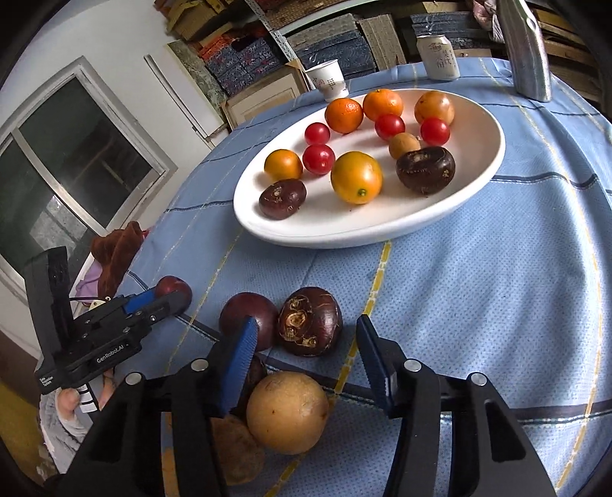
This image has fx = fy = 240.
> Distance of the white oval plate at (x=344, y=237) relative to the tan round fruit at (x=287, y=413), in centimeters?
About 8.8 cm, straight-line.
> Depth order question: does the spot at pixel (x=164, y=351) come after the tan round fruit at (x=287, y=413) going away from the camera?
yes
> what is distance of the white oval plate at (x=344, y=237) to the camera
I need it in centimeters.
I'd estimate 11.6 cm.
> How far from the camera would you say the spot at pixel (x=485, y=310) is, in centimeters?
The camera is 9.4 cm from the spot at pixel (x=485, y=310).
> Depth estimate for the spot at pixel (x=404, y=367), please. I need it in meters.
0.069 m from the camera.
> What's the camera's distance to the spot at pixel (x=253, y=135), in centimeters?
It's roughly 48.8 cm from the lens.
